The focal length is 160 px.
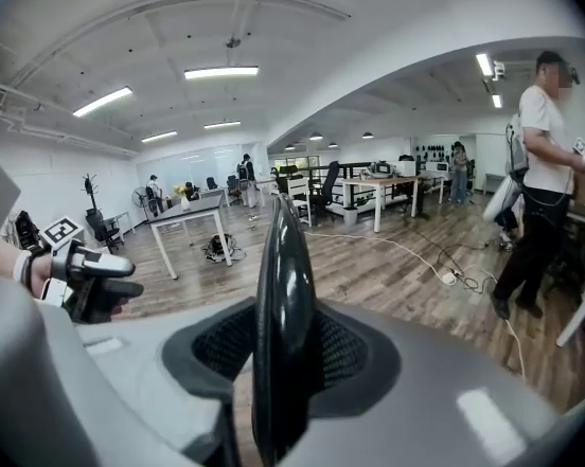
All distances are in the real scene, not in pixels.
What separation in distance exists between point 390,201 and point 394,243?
204.3 cm

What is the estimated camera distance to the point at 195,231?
3.393m

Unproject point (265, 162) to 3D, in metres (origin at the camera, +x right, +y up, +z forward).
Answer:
(-1.050, 2.790, 5.819)

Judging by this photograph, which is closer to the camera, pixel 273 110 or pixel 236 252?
pixel 236 252

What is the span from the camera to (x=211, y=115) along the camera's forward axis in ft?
15.113

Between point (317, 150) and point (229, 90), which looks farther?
point (317, 150)

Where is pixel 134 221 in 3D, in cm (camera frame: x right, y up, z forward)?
(-605.7, 32.0, 449.0)

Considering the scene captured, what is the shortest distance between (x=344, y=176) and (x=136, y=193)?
724.1 centimetres

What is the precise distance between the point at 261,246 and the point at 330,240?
1.011 metres

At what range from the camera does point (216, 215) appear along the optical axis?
5.374ft

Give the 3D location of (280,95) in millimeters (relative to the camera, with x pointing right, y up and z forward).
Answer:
(-324, 4215, 3865)

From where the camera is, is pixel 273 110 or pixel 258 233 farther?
pixel 273 110

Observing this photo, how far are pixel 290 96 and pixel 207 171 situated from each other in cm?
397.5

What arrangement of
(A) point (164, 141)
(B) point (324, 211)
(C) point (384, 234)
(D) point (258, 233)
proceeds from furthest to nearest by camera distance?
(A) point (164, 141) → (B) point (324, 211) → (D) point (258, 233) → (C) point (384, 234)

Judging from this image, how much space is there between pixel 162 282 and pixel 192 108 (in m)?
5.786

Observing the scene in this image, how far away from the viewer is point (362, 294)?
1.270 meters

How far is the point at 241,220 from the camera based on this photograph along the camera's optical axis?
3746 mm

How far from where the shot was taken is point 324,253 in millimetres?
1961

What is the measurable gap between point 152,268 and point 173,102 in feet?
16.530

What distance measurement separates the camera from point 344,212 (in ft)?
8.930

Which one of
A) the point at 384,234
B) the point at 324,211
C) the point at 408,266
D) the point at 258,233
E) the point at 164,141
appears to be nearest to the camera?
the point at 408,266

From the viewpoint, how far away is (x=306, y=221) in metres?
2.994

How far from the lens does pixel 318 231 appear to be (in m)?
2.629
